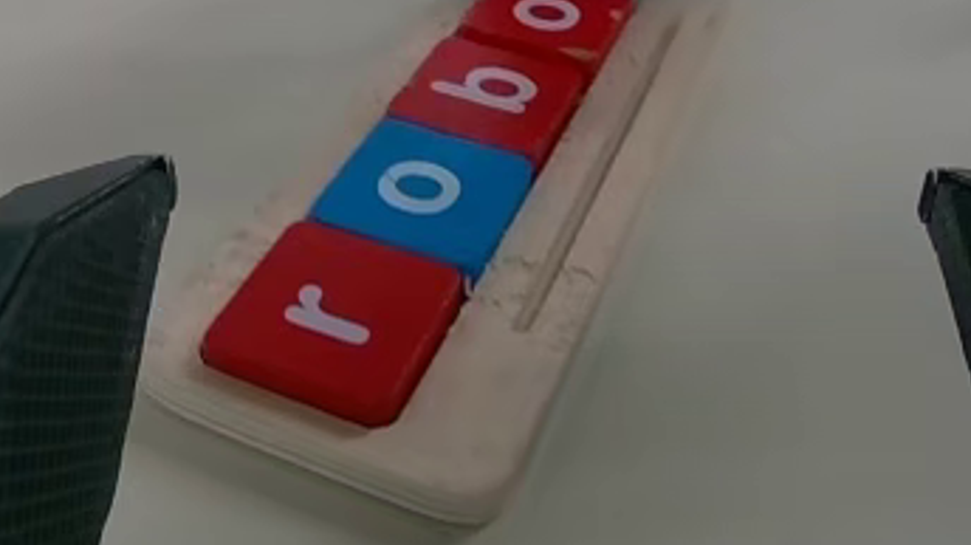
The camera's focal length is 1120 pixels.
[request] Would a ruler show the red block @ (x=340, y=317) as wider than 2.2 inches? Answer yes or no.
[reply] No
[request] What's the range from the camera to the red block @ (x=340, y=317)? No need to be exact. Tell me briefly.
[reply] About 7 inches.
